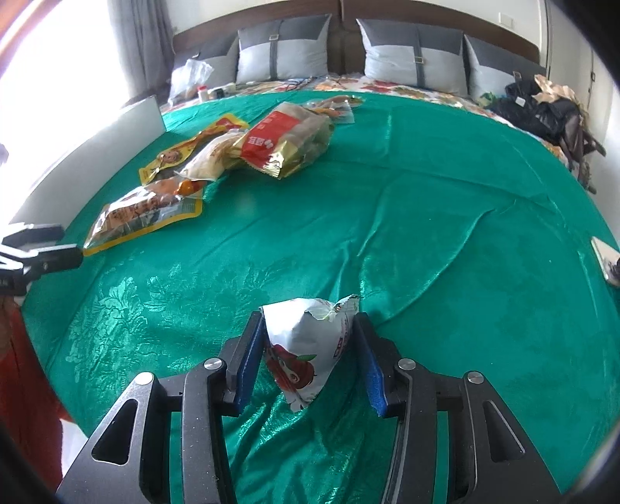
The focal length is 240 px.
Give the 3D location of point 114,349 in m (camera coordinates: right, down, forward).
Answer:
(-0.138, 0.067, 0.121)

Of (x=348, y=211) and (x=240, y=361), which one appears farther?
(x=348, y=211)

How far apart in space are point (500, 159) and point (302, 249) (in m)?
0.326

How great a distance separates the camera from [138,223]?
19.1 cm

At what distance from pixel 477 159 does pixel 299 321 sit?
0.311 metres

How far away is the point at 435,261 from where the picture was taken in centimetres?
14.7

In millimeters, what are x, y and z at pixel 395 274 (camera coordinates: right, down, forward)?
(56, 11, 144)

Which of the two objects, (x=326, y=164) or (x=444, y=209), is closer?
(x=444, y=209)

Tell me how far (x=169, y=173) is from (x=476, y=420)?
324 millimetres

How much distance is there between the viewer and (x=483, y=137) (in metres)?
0.294

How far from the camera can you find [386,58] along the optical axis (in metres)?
0.837

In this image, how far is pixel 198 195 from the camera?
0.210 metres

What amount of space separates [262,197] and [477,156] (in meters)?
0.285

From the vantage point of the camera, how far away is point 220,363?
0.074m

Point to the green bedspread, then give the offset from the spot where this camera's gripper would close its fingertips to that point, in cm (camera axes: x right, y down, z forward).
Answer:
(426, 232), offset (8.9, -5.5, 3.5)

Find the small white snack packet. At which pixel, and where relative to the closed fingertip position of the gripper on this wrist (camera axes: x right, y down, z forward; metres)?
(310,349), offset (0.000, 0.002, -0.035)

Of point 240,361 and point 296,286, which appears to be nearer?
point 240,361

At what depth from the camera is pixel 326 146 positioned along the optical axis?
0.249m

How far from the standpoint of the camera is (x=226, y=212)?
0.659 feet
